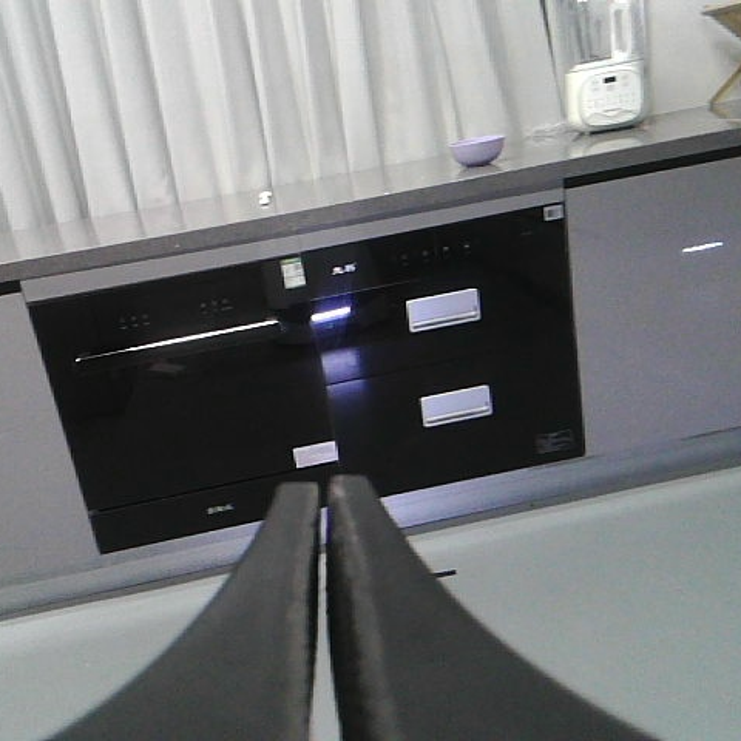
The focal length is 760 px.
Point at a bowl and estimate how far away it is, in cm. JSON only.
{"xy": [474, 153], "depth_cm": 174.7}
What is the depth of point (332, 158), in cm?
219.5
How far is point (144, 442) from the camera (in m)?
1.702
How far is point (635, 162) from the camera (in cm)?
163.6
